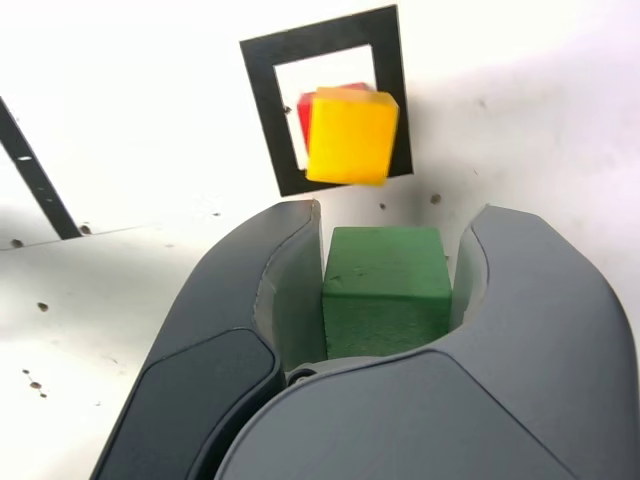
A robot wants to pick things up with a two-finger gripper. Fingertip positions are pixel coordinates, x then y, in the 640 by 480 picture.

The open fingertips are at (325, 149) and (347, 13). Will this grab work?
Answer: No

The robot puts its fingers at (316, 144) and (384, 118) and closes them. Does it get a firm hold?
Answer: No

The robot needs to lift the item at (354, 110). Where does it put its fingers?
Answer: [[291, 126], [406, 133]]

